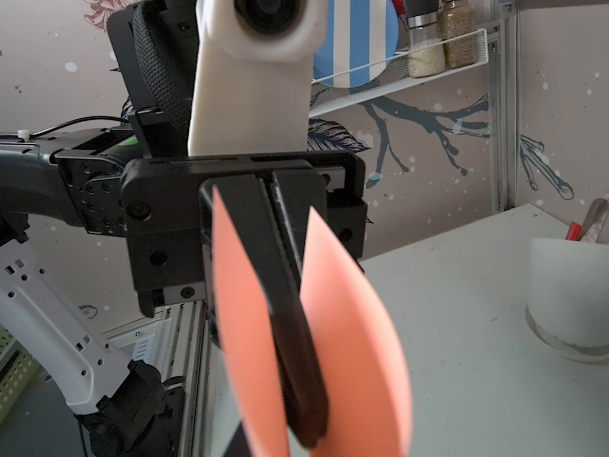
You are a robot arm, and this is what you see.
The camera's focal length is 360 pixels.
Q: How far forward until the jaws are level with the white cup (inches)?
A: Approx. 10.7 inches.
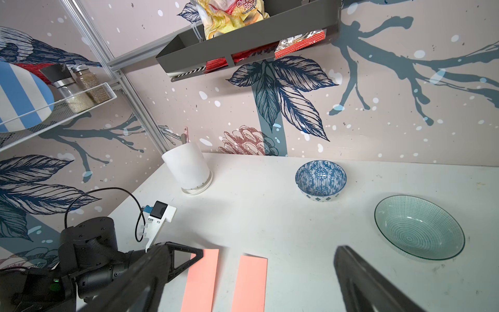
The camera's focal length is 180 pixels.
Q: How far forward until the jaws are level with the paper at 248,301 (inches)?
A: Approx. 4.6 inches.
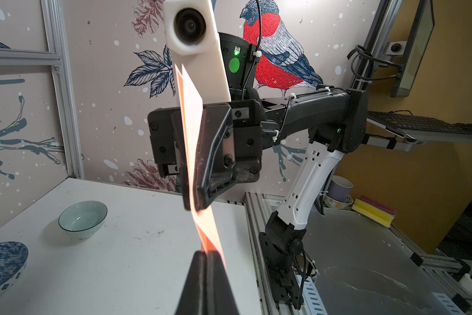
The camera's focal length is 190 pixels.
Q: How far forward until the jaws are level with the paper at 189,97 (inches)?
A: Approx. 1.9 inches.
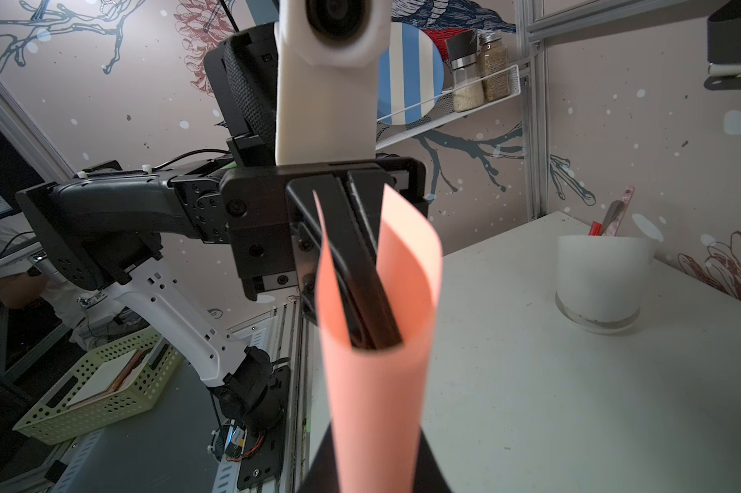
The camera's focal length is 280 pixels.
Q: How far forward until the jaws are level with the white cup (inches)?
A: Approx. 10.8 inches.
